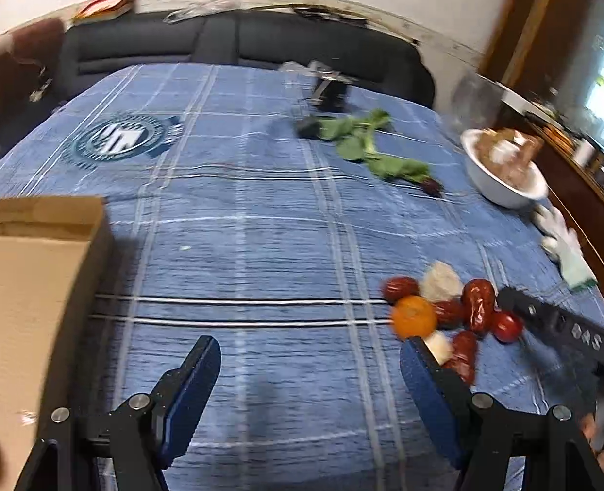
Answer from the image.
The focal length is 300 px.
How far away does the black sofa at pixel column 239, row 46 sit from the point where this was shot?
99.5 cm

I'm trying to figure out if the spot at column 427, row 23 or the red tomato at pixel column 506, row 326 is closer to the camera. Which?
The red tomato at pixel column 506, row 326

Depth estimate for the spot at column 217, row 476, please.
10.8 cm

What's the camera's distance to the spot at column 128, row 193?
22.6 cm

